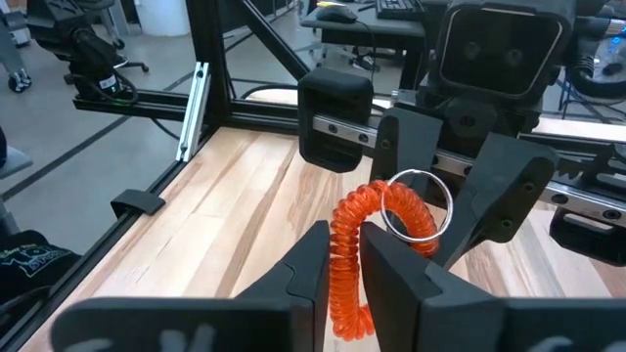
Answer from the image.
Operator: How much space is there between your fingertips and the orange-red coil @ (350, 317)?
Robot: Around 2.8 centimeters, I'd say.
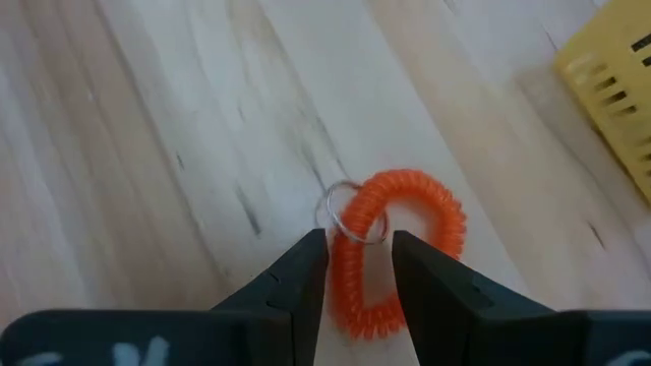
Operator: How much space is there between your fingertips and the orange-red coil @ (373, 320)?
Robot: Around 2.5 centimeters, I'd say.
